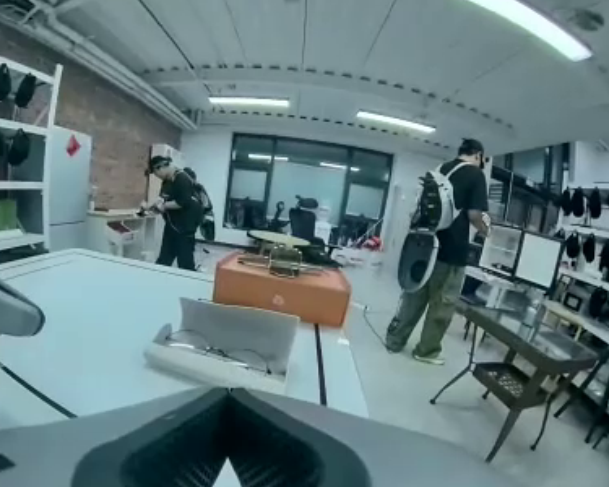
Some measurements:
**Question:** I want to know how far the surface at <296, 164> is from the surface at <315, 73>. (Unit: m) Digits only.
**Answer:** 2.0

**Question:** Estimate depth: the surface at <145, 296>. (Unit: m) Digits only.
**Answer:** 0.4

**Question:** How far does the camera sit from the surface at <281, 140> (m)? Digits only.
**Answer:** 4.9

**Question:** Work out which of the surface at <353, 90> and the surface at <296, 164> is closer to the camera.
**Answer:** surface at <353, 90>

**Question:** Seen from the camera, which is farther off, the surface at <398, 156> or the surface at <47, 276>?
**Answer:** surface at <398, 156>

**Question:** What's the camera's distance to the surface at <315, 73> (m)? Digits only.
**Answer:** 3.1

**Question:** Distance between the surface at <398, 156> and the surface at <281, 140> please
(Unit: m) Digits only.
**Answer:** 2.4

